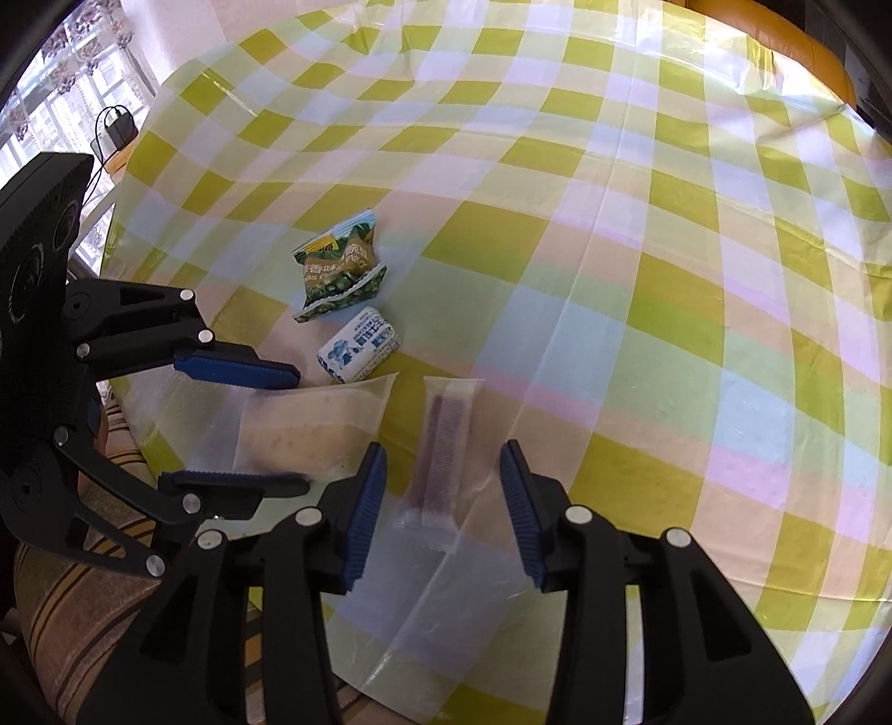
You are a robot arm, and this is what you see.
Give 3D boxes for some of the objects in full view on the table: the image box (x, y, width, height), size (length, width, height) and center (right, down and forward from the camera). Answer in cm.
- blue white wrapped candy: [317, 307, 83, 76]; [3.2, 2.1, 1.5]; [-3.7, -0.4, 14.9] cm

